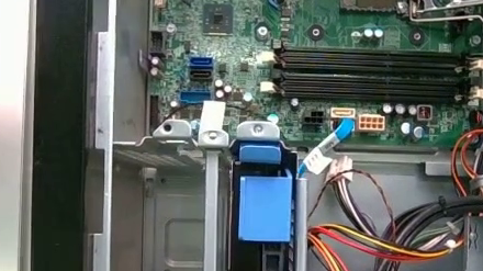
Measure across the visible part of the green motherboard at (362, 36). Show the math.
Actual span ≈ 24.0 cm
Edges: (151, 33), (481, 38)
Span in pixels = √((481 − 151)² + (38 − 33)²) = 330 px
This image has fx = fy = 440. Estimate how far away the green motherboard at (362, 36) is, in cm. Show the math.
Depth = focal length × actual span ÷ span in pixels = 440 × 24.0 ÷ 330 = 32.0 cm
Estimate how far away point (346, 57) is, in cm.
31.1
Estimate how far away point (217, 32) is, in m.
0.313
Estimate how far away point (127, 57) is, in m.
0.265
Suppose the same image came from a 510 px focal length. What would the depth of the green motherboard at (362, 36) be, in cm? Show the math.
Depth = focal length × actual span ÷ span in pixels = 510 × 24.0 ÷ 330 = 37.1 cm
